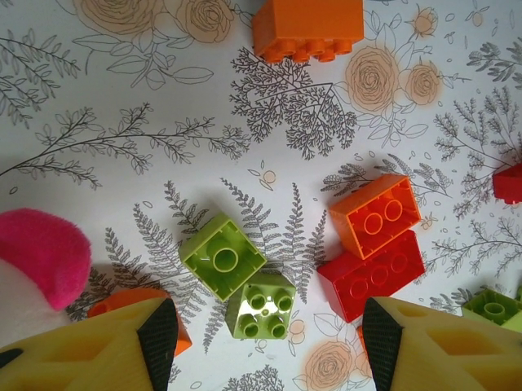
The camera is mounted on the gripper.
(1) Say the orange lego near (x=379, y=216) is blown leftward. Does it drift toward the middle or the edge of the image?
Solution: The middle.
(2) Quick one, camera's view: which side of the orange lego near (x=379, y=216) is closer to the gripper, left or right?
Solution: Left.
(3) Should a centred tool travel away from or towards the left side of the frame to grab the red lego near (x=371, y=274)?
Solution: Away from.
